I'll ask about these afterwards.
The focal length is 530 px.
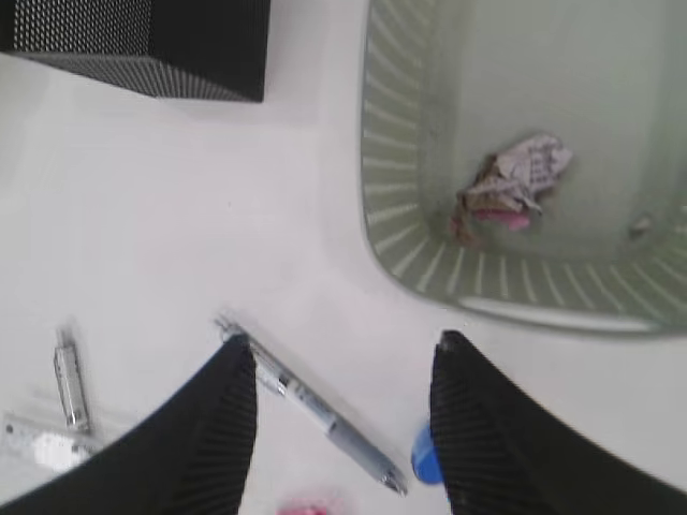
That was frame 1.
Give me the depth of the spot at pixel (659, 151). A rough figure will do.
The range from the camera to the spot at pixel (659, 151) is 251 millimeters.
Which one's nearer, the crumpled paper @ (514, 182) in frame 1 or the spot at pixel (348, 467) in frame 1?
Between the crumpled paper @ (514, 182) in frame 1 and the spot at pixel (348, 467) in frame 1, the one that comes first in depth is the crumpled paper @ (514, 182) in frame 1.
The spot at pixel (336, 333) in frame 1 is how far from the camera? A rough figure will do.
The spot at pixel (336, 333) in frame 1 has a depth from the camera of 301 millimeters.
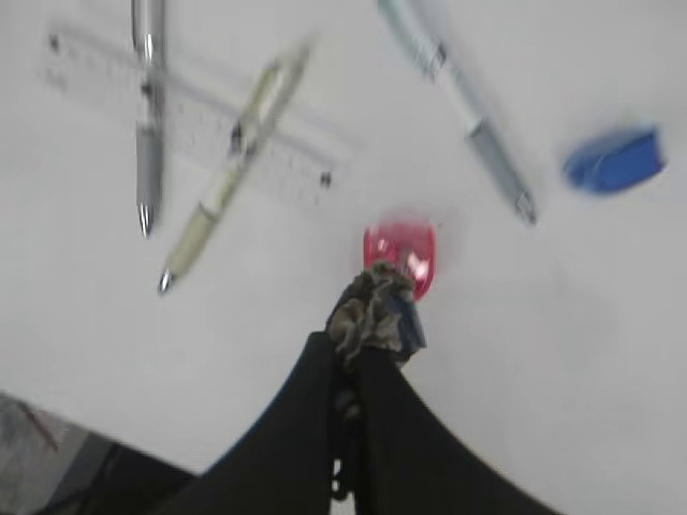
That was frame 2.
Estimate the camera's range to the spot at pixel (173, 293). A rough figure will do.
Seen from the camera, the spot at pixel (173, 293) lies at a depth of 305 millimeters.
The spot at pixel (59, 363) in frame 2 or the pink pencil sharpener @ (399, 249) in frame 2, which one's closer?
Measured from the camera, the closer of the pink pencil sharpener @ (399, 249) in frame 2 and the spot at pixel (59, 363) in frame 2 is the pink pencil sharpener @ (399, 249) in frame 2.
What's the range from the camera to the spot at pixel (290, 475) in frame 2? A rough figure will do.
The spot at pixel (290, 475) in frame 2 sits 67 millimeters from the camera.
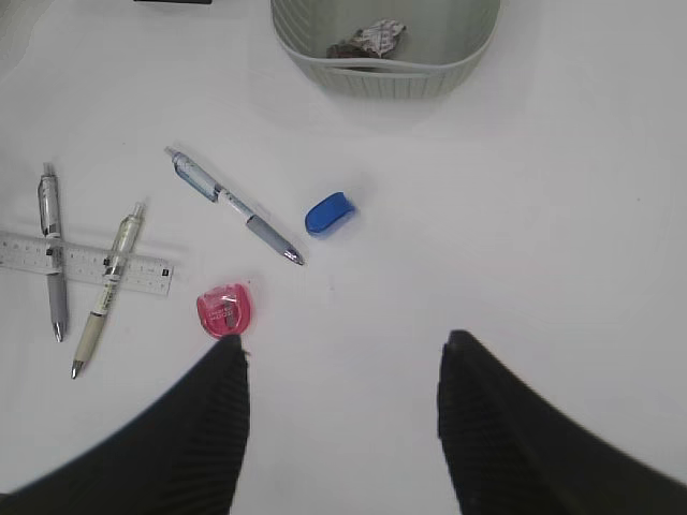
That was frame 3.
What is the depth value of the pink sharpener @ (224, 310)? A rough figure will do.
The depth of the pink sharpener @ (224, 310) is 409 millimeters.
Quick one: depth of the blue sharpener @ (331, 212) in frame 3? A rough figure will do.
The z-distance from the camera to the blue sharpener @ (331, 212) in frame 3 is 389 millimeters.
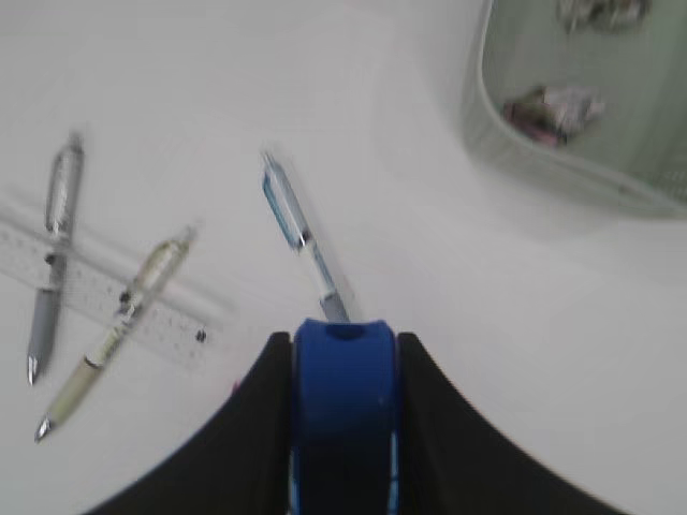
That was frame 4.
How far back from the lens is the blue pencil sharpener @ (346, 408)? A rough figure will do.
The z-distance from the camera to the blue pencil sharpener @ (346, 408) is 95 millimeters.
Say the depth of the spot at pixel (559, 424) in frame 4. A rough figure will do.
The camera sees the spot at pixel (559, 424) in frame 4 at a depth of 316 millimeters.
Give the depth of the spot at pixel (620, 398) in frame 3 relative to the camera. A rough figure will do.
The spot at pixel (620, 398) in frame 3 is at a depth of 385 millimeters.
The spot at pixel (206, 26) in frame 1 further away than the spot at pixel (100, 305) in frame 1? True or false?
False
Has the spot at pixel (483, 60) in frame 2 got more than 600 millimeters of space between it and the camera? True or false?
False
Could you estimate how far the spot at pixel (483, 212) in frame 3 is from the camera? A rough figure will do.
From the look of it, the spot at pixel (483, 212) in frame 3 is 410 millimeters from the camera.
